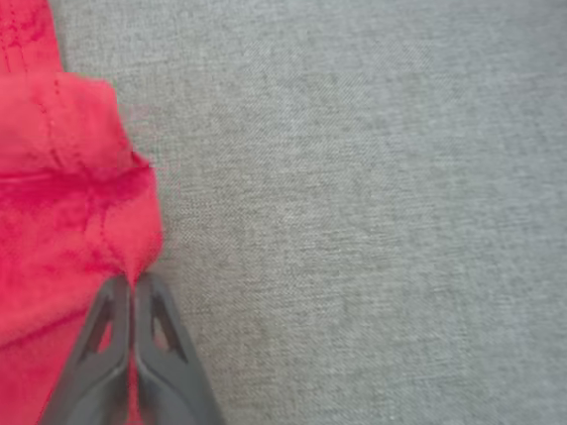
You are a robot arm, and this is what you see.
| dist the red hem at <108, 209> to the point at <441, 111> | 108 mm |
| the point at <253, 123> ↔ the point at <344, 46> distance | 43 mm |
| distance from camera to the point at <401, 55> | 181 mm |
